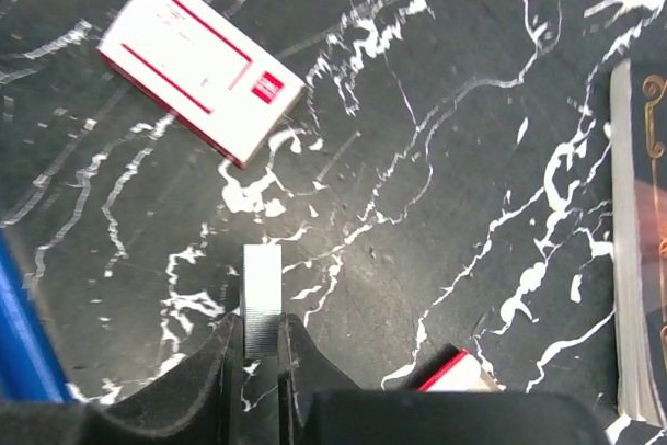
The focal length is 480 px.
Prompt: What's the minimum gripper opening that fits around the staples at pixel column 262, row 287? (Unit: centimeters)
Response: 1.3 cm

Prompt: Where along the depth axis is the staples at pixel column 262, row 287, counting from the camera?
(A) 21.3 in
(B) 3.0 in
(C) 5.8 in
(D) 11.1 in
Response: (C)

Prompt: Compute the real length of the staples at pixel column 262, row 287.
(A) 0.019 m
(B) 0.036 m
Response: (B)

